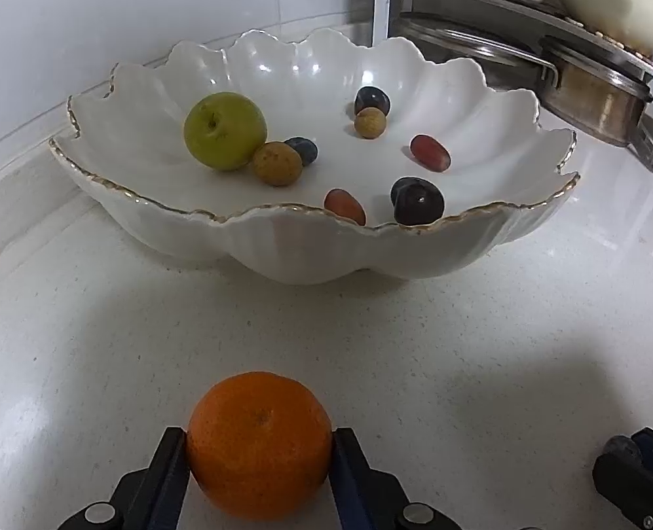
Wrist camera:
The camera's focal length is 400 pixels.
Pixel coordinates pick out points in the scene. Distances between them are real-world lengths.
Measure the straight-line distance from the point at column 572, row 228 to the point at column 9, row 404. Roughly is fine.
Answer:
34 centimetres.
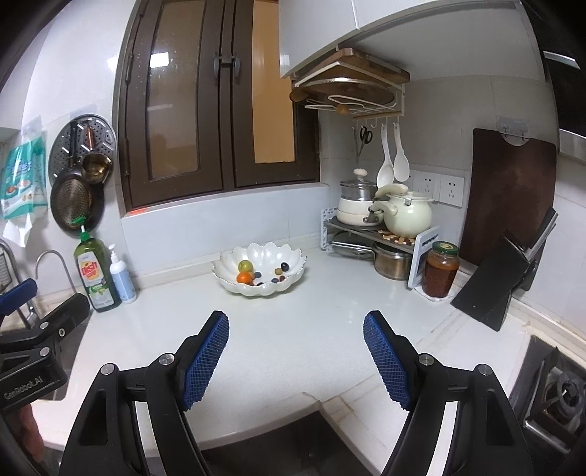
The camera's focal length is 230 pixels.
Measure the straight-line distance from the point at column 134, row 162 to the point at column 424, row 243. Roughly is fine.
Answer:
93 centimetres.
